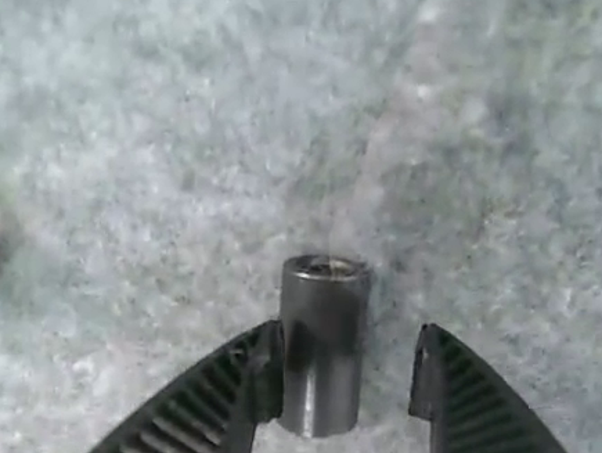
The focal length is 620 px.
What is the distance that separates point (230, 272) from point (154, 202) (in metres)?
0.022

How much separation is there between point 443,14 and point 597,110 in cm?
3.8

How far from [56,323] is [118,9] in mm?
68

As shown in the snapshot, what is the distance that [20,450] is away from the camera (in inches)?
5.79

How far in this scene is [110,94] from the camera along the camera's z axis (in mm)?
132

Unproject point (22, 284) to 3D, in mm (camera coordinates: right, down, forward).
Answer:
(-60, 13, 140)

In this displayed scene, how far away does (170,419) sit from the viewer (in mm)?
100

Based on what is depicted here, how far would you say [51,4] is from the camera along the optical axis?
0.129 metres

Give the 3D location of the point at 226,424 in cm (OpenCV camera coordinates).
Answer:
(-1.2, 3.2, 10.0)

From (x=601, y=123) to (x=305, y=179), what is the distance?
0.063 m

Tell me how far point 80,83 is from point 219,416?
74mm

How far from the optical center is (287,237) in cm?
13.5

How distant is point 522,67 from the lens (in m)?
0.126

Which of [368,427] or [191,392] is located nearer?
[191,392]

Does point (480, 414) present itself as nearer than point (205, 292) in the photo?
Yes

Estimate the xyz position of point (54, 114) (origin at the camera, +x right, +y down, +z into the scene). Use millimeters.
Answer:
(-51, -23, 133)

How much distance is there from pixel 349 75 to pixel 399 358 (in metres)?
0.063

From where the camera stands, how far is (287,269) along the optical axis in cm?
12.2

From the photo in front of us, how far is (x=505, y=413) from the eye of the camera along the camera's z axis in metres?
0.099

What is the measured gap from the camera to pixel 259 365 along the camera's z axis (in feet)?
0.373
